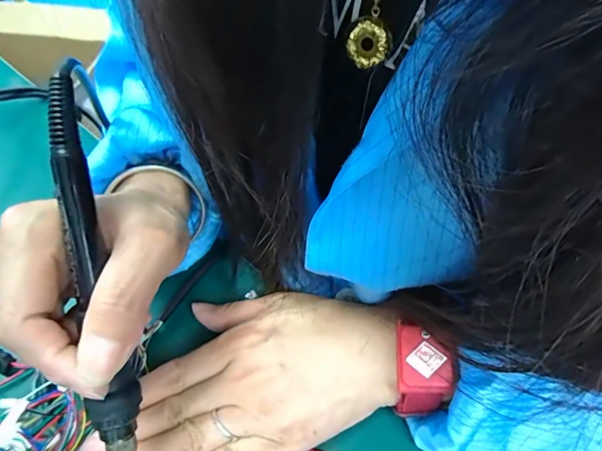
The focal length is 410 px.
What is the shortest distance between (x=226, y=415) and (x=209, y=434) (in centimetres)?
1.2

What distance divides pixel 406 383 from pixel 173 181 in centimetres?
16.9

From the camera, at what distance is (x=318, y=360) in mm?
218

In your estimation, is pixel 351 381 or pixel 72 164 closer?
pixel 72 164

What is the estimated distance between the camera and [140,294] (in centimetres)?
16.9

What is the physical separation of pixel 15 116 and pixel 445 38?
43.5 centimetres

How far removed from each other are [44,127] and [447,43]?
0.41 m

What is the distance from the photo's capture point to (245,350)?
0.23 metres

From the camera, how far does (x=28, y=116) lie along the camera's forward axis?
42.0 cm

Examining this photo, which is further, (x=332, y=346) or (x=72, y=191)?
(x=332, y=346)

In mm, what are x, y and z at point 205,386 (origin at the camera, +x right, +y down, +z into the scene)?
(-51, 88, 224)

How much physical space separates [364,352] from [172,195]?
13.8 cm

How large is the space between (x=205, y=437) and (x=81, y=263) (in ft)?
0.35

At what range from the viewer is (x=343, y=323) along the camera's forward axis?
0.753ft

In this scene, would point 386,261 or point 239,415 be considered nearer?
point 386,261

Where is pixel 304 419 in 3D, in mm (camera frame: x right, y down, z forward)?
(3, 99, 207)

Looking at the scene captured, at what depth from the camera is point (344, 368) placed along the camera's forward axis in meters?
0.22

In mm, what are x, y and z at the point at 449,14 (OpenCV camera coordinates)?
(46, -64, 127)

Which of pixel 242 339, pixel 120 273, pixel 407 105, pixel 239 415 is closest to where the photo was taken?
pixel 407 105

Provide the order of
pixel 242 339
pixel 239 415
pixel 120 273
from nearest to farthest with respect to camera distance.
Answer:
pixel 120 273 → pixel 239 415 → pixel 242 339

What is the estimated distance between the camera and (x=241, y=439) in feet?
0.69

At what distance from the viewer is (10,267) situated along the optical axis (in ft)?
0.53

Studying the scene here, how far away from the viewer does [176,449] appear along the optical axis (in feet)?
0.69
